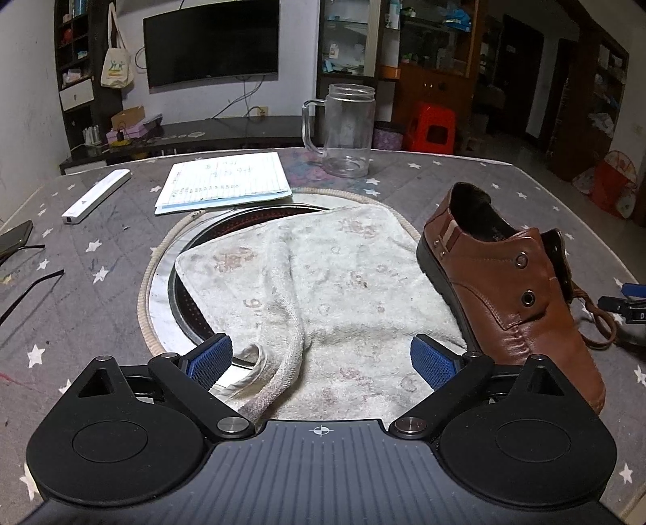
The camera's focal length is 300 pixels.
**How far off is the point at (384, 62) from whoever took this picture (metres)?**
1.826 metres

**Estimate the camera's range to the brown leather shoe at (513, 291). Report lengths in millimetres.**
193 millimetres

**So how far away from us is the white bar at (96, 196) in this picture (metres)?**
0.382 metres

